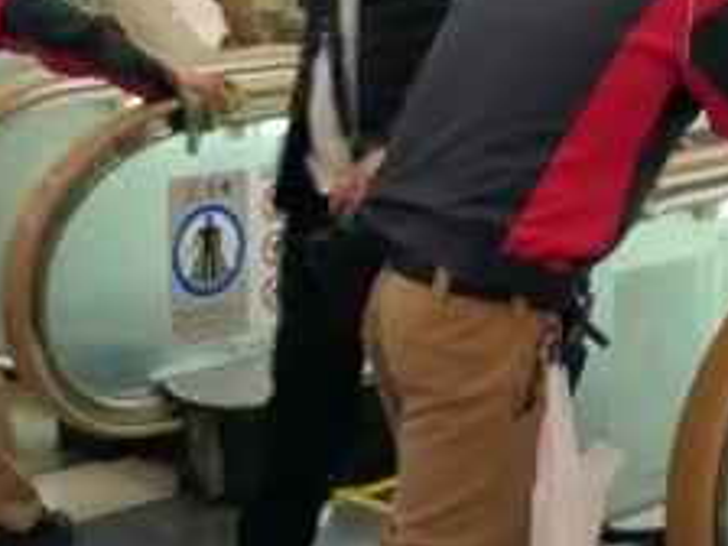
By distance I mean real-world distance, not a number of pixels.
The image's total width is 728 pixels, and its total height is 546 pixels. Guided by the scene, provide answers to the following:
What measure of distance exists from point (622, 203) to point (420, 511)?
1.59 feet

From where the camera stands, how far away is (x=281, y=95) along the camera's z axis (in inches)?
191

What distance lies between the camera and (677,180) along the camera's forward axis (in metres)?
3.61

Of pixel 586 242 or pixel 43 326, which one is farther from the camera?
pixel 43 326

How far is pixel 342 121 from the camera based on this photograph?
131 inches

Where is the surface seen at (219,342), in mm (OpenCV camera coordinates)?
(-357, 172, 4979)

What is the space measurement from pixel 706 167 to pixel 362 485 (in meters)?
1.43

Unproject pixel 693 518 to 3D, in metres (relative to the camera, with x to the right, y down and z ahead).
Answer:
(0.50, 0.37, 3.08)

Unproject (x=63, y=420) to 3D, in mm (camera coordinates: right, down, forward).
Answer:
(-696, 343, 4681)

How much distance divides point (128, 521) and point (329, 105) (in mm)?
1483

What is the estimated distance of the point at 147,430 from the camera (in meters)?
4.75

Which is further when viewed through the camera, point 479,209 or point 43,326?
point 43,326

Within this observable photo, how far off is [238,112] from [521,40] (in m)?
2.18

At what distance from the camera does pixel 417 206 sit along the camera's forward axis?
266 centimetres

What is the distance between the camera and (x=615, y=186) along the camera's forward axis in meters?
2.62

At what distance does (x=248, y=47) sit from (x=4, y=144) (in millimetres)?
764

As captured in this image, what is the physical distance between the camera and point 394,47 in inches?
127

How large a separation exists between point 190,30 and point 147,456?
1093 mm

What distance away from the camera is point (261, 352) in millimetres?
5064

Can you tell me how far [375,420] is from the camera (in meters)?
4.87

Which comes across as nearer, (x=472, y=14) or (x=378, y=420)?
(x=472, y=14)
